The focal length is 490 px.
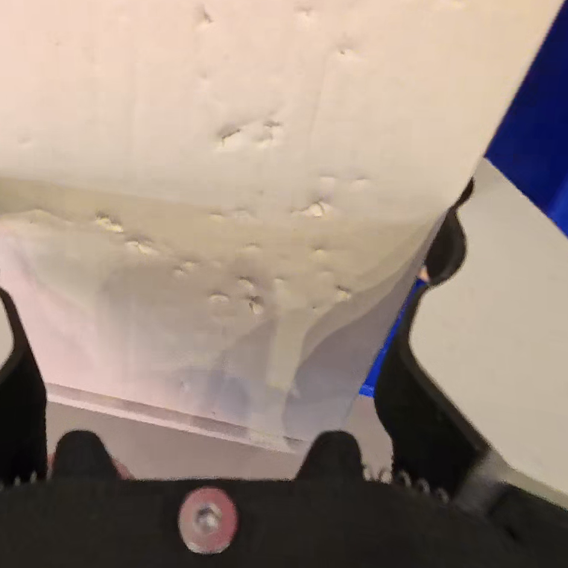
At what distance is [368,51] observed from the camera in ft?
0.272

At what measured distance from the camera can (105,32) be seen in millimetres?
79

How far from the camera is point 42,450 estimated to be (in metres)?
0.152

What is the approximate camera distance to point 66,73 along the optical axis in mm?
85

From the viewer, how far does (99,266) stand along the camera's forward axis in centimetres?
12.0

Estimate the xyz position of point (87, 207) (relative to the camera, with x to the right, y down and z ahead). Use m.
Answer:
(-0.046, -0.019, 0.107)

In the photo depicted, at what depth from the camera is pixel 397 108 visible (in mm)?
91

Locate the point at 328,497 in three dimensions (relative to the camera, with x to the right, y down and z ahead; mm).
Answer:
(4, 21, 58)

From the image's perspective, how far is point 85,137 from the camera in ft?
0.309

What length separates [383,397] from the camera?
0.082m

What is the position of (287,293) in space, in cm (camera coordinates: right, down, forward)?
(0.0, 0.1, 12.6)

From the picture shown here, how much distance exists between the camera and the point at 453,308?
0.084 metres
